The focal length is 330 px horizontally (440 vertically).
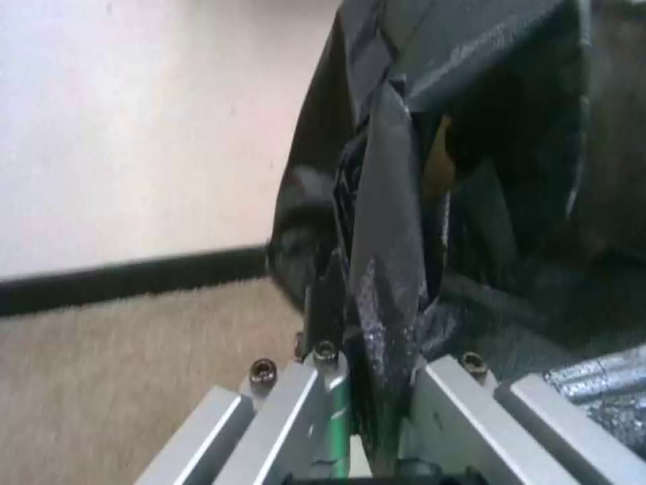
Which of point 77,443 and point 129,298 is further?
point 129,298

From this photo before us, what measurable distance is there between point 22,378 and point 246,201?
0.345 metres

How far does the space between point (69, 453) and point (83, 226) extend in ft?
0.737

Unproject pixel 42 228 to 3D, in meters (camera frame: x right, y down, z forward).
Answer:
(-0.384, -0.019, 0.445)

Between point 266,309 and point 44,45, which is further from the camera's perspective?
point 266,309

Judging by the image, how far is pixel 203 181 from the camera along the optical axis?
1.597ft

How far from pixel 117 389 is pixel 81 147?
9.45 inches

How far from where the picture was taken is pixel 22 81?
353 millimetres

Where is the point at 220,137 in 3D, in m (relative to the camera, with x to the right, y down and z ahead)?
(-0.144, -0.116, 0.463)

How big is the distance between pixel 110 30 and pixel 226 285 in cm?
32.2

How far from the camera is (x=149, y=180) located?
46.2cm

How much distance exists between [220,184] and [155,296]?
0.611 ft

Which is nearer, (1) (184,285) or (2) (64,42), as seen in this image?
(2) (64,42)

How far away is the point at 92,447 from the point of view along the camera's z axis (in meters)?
0.386

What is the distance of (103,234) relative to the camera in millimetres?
481

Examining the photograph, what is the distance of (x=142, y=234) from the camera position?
0.501 meters

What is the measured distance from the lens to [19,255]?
1.499 ft

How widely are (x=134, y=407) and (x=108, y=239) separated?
0.636ft

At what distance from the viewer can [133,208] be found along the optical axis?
47.6 cm

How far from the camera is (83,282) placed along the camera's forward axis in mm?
504

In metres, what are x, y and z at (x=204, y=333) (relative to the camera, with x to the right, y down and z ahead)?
(-0.183, 0.100, 0.507)
